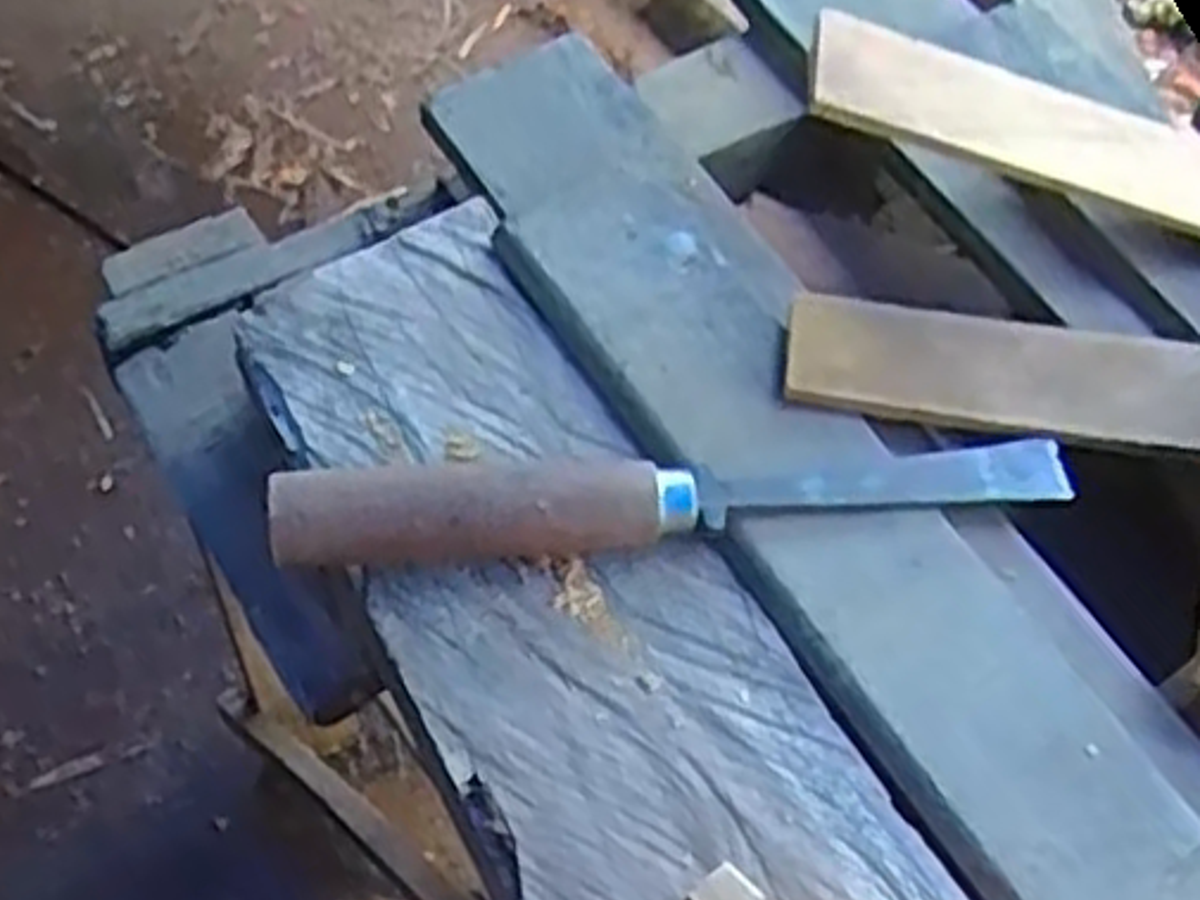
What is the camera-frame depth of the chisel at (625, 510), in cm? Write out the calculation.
Opposite edges: (269, 520), (1071, 490)
True size across the line of sight ~ 26.6 cm
Size in pixels = sqrt((1071 - 269)**2 + (520 - 490)**2) = 803 px
Focal length ~ 1380 px
Depth = focal length * true size / size in pixels = 1380 * 26.6 / 803 = 45.7 cm
